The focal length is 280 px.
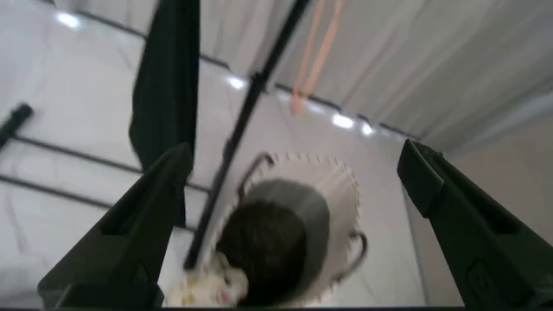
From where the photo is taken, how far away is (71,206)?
0.90 metres

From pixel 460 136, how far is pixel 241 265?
4.851ft

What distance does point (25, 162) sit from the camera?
2.989 ft

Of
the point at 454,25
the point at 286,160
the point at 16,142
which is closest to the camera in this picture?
the point at 286,160

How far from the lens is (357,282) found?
115.4cm

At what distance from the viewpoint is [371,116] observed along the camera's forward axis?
1588 millimetres

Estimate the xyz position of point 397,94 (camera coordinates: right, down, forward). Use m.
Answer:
(0.629, -0.315, 1.437)

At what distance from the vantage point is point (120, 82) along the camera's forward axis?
3.871 feet

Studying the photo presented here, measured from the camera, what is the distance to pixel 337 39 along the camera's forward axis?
125.5cm

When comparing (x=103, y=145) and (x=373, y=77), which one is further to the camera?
(x=373, y=77)

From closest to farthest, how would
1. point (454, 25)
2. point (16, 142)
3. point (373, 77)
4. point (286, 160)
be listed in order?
1. point (286, 160)
2. point (16, 142)
3. point (454, 25)
4. point (373, 77)

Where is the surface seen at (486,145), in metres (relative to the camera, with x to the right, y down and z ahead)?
(0.924, -0.044, 1.212)

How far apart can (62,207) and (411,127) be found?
5.647 feet

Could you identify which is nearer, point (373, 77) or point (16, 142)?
point (16, 142)

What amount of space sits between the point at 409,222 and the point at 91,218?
4.582 feet

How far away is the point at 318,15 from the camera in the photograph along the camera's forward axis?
115.2 cm

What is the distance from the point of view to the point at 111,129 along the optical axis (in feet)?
3.52

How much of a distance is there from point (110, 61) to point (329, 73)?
1.01m

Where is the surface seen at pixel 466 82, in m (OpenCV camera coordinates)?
(0.939, -0.360, 1.361)

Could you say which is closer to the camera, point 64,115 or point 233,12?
point 64,115

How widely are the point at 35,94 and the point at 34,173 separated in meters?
0.33

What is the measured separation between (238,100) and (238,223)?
2.039ft

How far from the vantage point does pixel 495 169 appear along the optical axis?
1.14 metres
